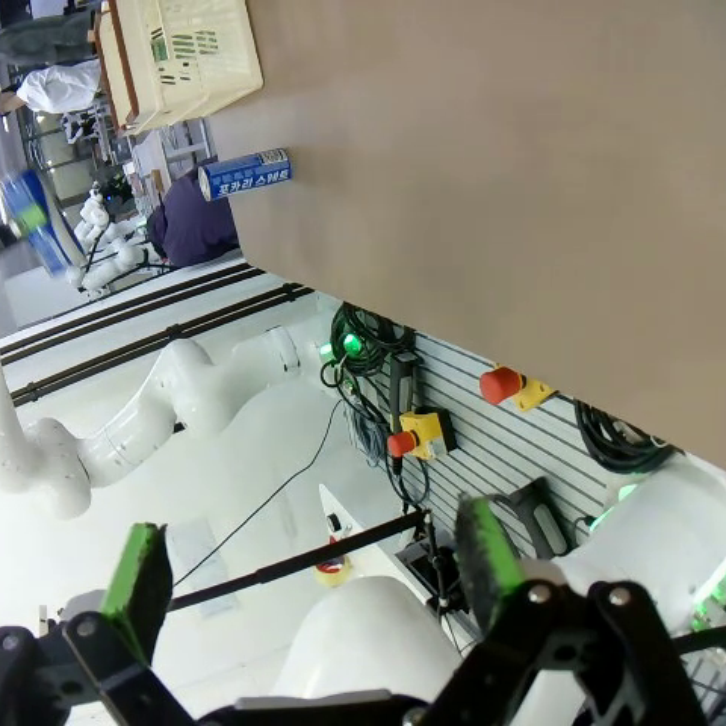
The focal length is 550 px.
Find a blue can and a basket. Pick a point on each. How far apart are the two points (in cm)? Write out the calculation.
Blue can: at (239, 174), depth ~ 76.3 cm
Basket: at (192, 61), depth ~ 69.8 cm
Gap in the image plane ~ 17.9 cm
Depth gap = 76.3 - 69.8 = 6.5 cm
Total distance = sqrt(gap in the image plane**2 + depth gap**2) = sqrt(17.9**2 + 6.5**2) = 19.0 cm
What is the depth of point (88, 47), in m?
2.597
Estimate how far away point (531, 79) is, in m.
0.329
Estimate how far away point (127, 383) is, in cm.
166.5
